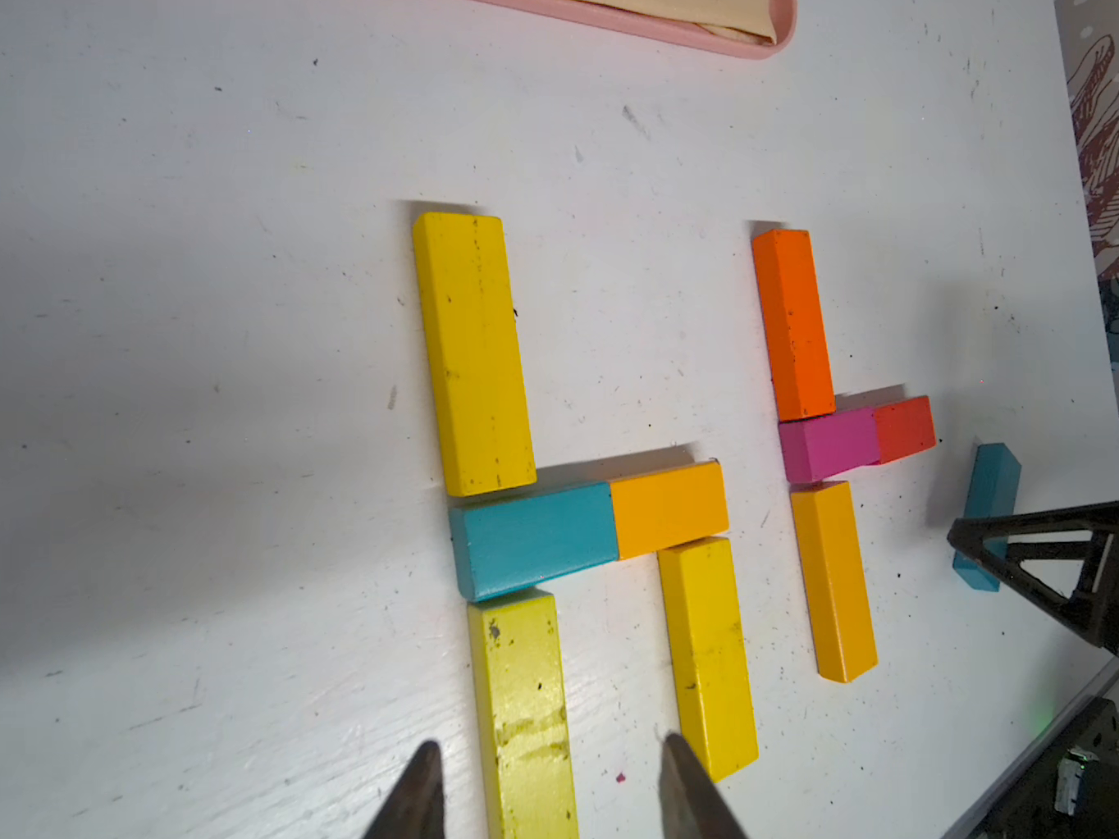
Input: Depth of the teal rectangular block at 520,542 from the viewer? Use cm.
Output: 19 cm
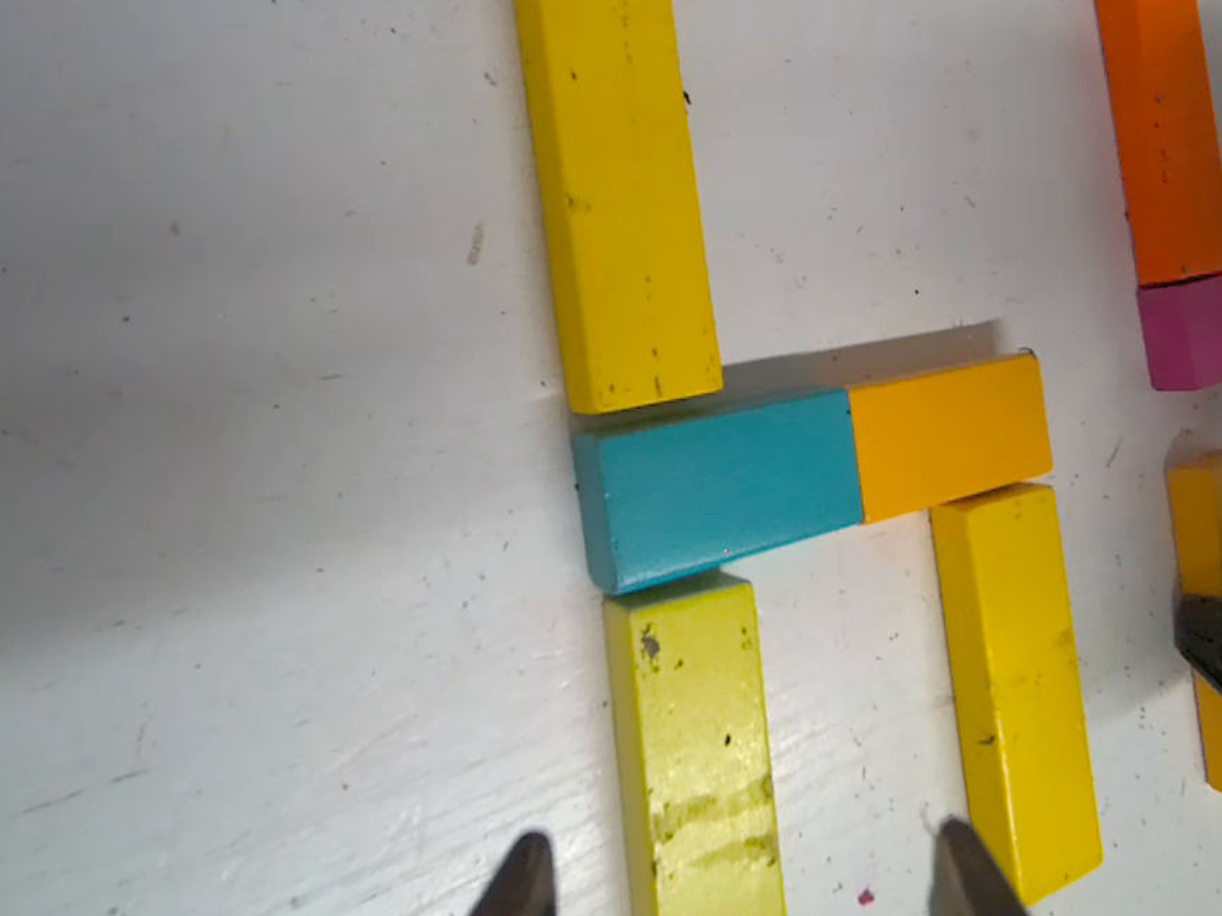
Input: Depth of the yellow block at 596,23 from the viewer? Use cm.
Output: 19 cm
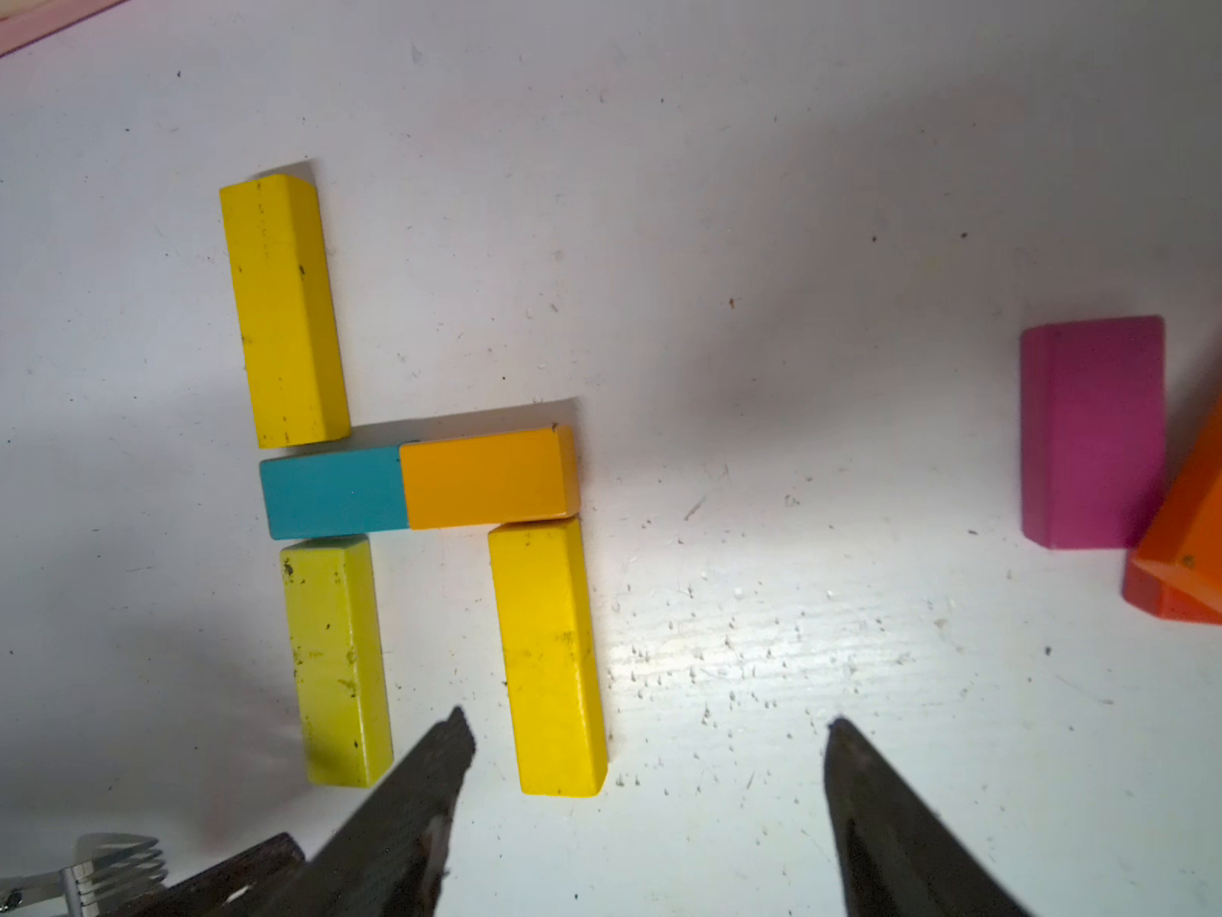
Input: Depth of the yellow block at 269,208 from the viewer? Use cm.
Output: 18 cm
